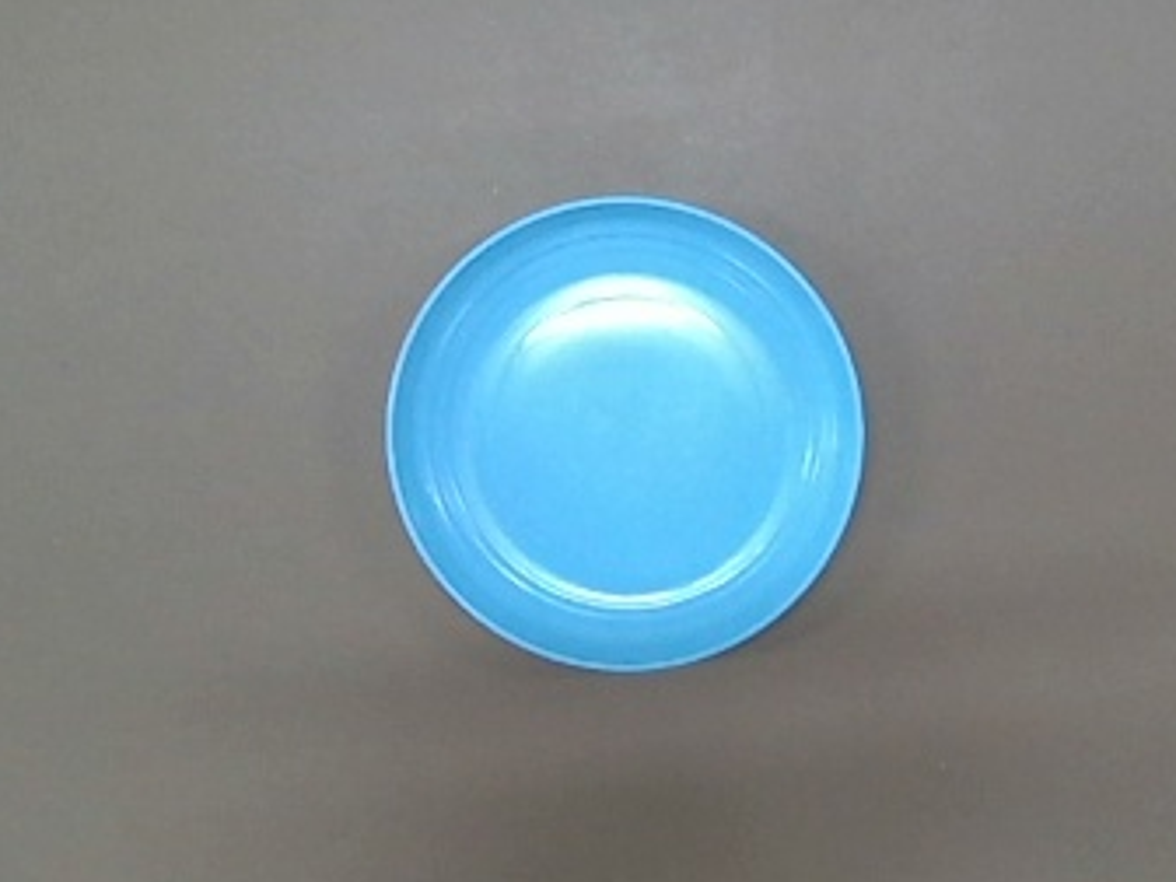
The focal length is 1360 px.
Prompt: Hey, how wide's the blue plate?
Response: Approximately 7.8 inches.

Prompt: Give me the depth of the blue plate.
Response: The camera is 23.0 inches from the blue plate.

